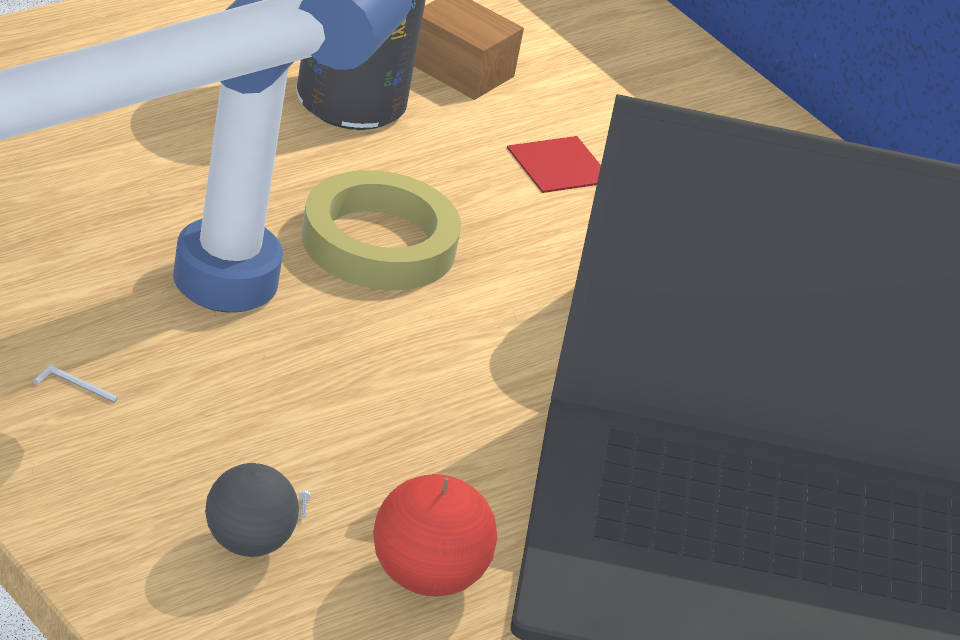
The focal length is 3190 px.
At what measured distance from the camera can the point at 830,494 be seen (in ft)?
6.774

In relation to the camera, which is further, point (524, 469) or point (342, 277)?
point (342, 277)

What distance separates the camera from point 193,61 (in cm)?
198.1

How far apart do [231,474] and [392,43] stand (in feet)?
1.577

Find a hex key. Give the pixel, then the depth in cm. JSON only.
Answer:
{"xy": [75, 381], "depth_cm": 204.8}

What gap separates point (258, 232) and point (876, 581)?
1.544 ft

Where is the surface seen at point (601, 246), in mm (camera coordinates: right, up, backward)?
(79, 47, -2060)

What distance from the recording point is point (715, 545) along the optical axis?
2005 mm

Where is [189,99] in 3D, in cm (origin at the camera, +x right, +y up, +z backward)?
(-21.3, 16.2, -233.6)

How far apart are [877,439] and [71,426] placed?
0.525m

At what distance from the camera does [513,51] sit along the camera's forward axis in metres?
2.412

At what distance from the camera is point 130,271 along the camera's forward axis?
215.7cm

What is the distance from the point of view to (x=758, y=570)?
78.47 inches

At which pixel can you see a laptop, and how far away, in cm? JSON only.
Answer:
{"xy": [753, 394], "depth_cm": 208.8}

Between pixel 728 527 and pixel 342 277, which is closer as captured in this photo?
pixel 728 527

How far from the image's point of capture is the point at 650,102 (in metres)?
2.028

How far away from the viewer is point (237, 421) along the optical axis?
2.047 meters

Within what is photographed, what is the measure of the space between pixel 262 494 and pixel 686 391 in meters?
0.326
